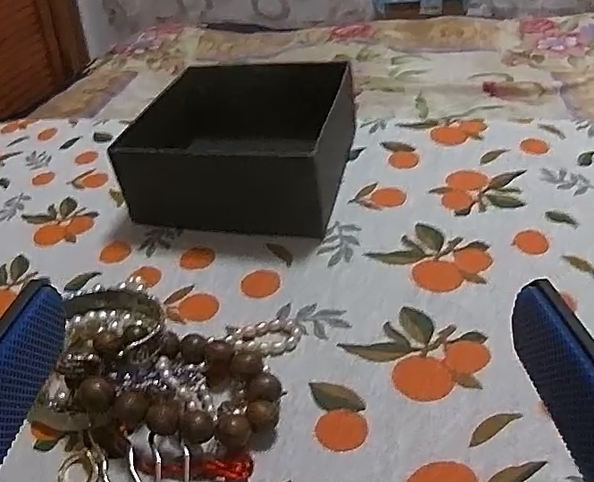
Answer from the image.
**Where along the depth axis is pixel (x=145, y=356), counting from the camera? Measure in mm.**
237 mm

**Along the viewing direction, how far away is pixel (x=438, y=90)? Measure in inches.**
43.2 in

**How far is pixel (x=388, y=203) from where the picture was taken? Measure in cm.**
33.5 cm

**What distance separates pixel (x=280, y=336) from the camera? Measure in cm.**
26.4 cm

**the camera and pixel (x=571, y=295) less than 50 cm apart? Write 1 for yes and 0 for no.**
1

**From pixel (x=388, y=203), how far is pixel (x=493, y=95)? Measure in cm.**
83.5 cm

